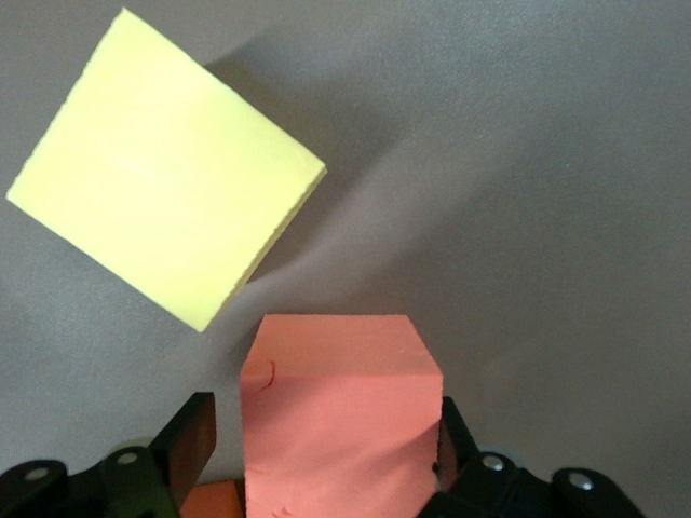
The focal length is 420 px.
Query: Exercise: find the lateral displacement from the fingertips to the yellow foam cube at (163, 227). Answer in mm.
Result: 41 left
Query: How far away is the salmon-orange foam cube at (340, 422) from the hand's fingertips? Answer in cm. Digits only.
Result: 3.8
